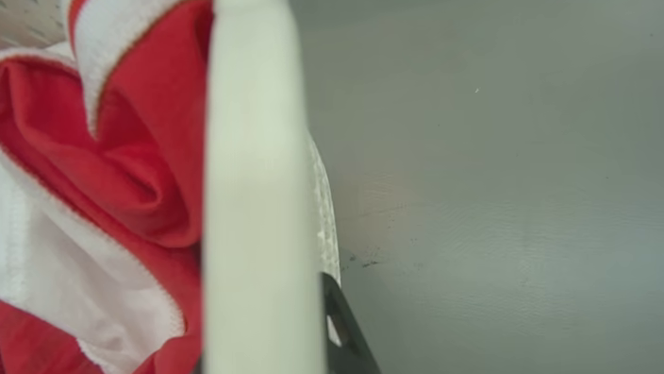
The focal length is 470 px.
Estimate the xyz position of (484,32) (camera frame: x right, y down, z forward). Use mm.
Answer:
(110, -110, 370)

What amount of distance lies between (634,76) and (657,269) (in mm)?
139

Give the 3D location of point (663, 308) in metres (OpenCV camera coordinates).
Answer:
(0.216, 0.079, 0.303)

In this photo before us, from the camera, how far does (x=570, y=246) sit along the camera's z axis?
0.325 m

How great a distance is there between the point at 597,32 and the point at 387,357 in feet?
0.930

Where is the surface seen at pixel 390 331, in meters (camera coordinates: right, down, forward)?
(0.044, 0.107, 0.341)

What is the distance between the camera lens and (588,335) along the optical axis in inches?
12.28

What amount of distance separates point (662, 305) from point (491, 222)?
121mm

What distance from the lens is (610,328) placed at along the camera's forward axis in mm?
309

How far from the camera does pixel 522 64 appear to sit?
0.367m

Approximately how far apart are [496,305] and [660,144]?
15.5cm

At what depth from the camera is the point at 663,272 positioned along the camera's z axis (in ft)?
1.017

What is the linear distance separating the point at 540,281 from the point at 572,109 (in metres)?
0.126

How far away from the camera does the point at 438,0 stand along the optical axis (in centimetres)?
37.2

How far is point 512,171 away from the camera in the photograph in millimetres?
336

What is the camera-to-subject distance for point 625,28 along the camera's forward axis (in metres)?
0.369

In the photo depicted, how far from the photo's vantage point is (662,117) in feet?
1.128
